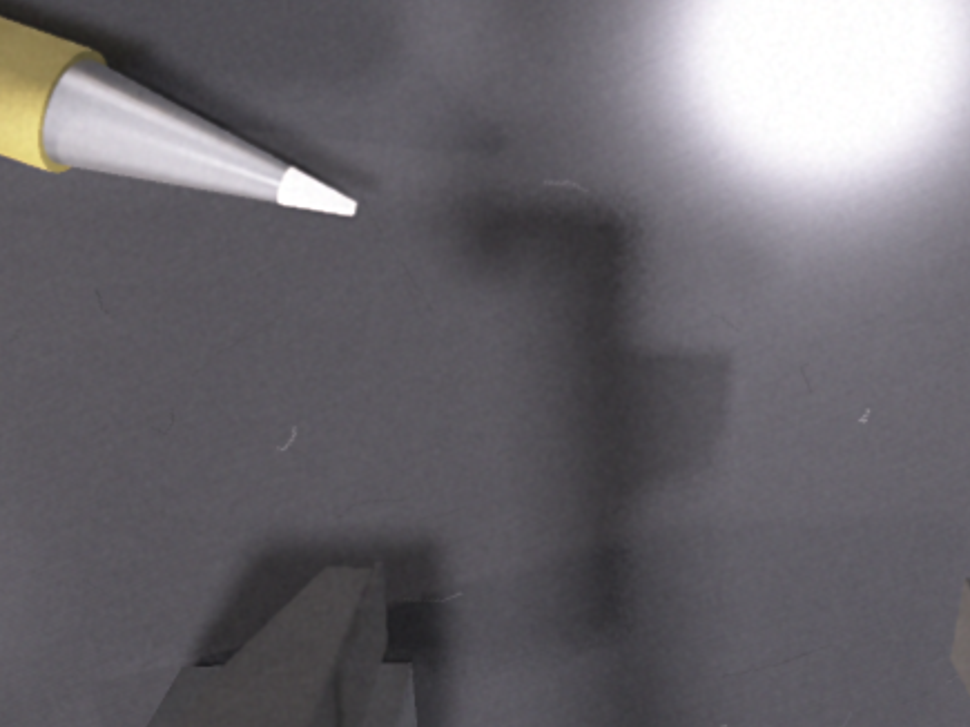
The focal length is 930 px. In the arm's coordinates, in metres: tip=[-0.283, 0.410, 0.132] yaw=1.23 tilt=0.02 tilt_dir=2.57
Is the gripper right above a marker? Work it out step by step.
Marker: at (97, 117)
Where the gripper would land: (634, 369)
Gap right in the picture ≈ -0.074 m
Gap up in the picture ≈ 0.040 m
Picture right, in the arm's axes = (cos(yaw), sin(yaw)) = (cos(1.23), sin(1.23)) = (0.334, 0.942)
Picture up, in the arm's axes = (-sin(yaw), cos(yaw)) = (-0.942, 0.334)
Move = gap right * picture right + gap up * picture up = -0.074 * (0.334, 0.942) + 0.040 * (-0.942, 0.334) = (-0.062, -0.056) m
Goal = tip + move = (-0.283, 0.410) + (-0.062, -0.056) = (-0.345, 0.354) m
Distance to move = sqrt((-0.062)^2 + (-0.056)^2) = 0.084 m
Lined up (within 0.02 m)? 0.084 >= 0.02, so no
